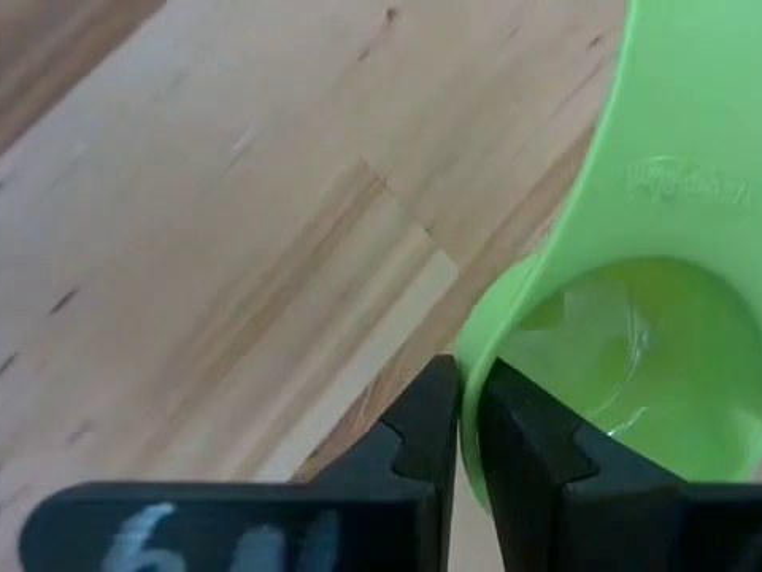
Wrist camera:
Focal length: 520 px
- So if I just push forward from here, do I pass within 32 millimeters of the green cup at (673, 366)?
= nope
